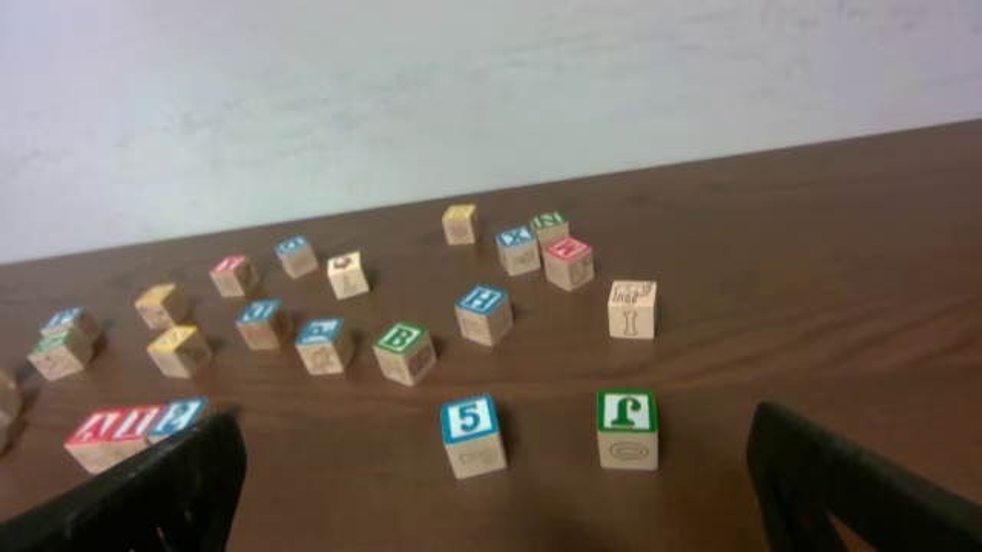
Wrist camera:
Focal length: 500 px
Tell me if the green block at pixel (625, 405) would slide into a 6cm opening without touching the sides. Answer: yes
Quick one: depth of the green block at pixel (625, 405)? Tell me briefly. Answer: The depth of the green block at pixel (625, 405) is 26.4cm.
